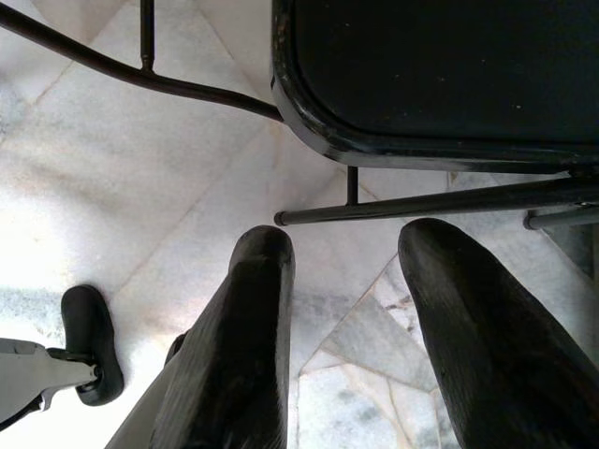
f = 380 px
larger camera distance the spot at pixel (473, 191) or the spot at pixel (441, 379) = The spot at pixel (473, 191).
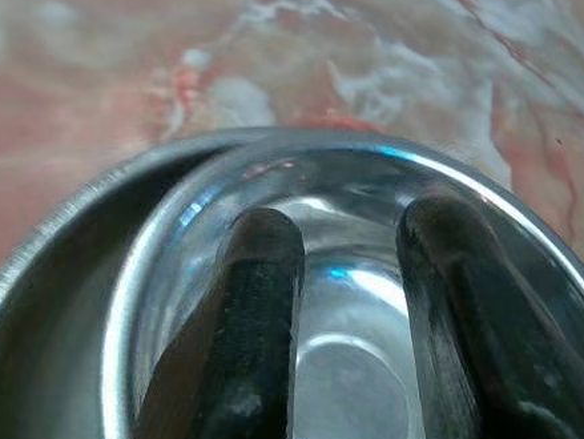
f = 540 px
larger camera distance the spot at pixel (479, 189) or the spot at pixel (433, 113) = The spot at pixel (433, 113).
